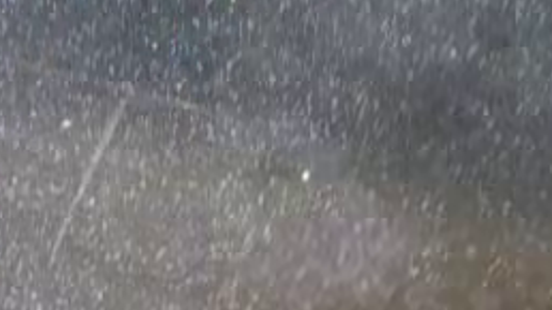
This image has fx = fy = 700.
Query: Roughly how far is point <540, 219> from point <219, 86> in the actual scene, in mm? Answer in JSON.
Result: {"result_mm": 110}
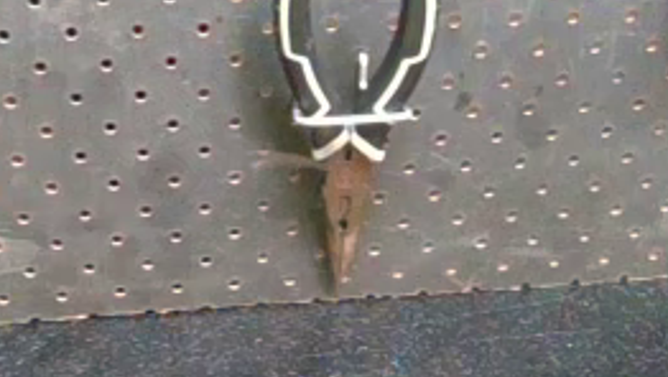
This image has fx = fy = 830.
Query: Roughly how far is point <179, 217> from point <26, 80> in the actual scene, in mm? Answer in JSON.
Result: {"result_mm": 87}
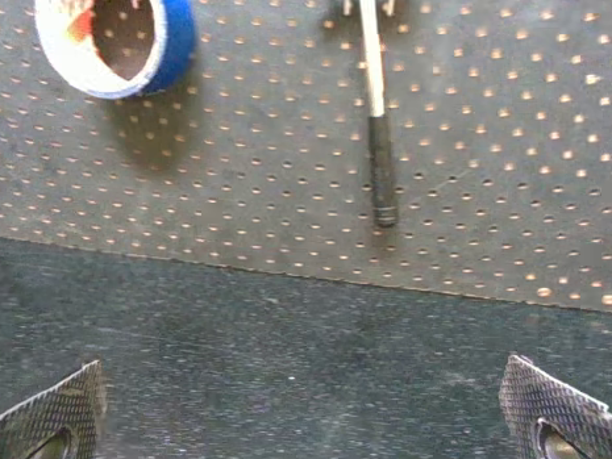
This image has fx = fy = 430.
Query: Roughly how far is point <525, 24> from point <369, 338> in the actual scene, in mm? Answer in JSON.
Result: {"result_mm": 243}
